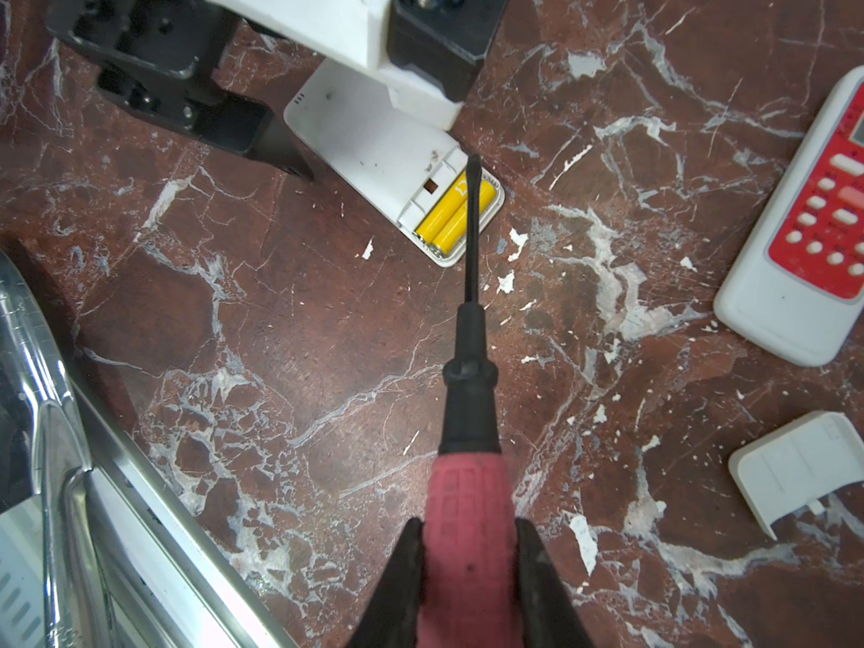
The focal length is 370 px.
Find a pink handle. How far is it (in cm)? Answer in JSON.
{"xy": [468, 608], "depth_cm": 7.4}
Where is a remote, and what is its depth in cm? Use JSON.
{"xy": [846, 198], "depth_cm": 16.8}
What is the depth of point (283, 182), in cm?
22.5
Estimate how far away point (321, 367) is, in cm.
21.3
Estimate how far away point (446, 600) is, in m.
0.075
